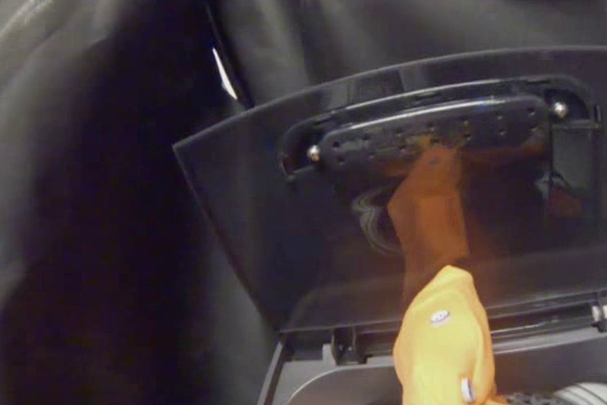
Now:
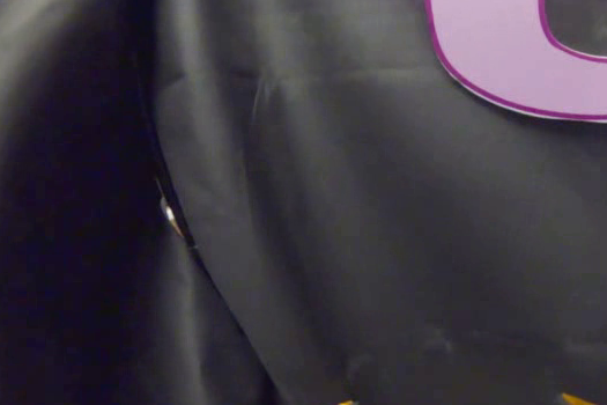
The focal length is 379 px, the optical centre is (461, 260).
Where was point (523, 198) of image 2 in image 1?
[519, 39]
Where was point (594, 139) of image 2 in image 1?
out of view
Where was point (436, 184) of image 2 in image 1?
[458, 36]
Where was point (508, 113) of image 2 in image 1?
out of view
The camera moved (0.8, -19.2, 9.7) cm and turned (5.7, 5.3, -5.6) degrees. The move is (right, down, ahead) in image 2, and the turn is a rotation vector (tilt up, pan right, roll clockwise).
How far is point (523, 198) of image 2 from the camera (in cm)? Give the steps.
Match in image 1: (519, 39)
Lens distortion: too large to triangulate
Depth by eye ≈ 30.4 cm
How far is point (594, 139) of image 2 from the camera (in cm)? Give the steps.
Match in image 1: out of view, so can't triangulate
Depth by eye ≈ 27.3 cm
